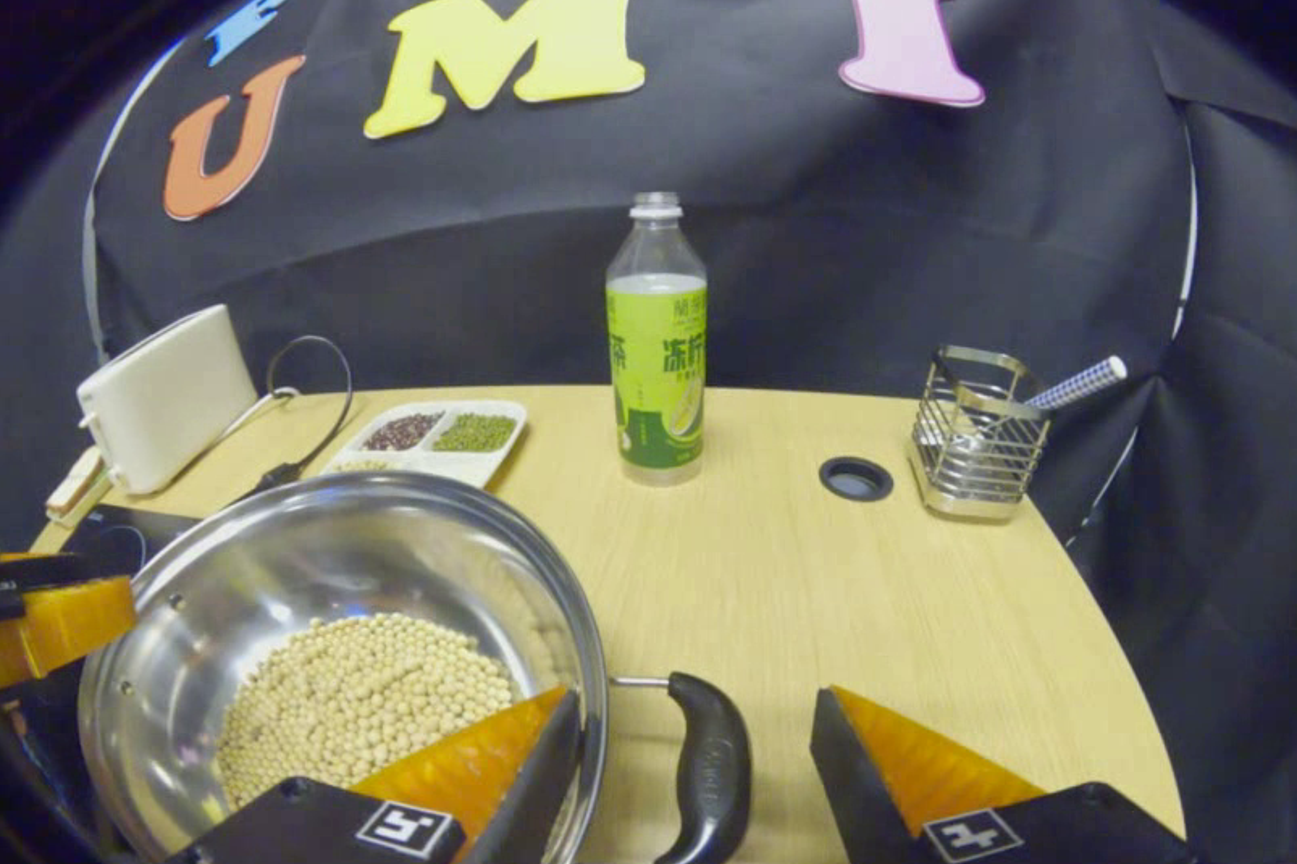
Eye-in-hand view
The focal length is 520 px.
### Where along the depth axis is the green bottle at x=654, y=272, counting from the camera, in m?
0.278 m.

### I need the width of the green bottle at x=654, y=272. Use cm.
5.9 cm.

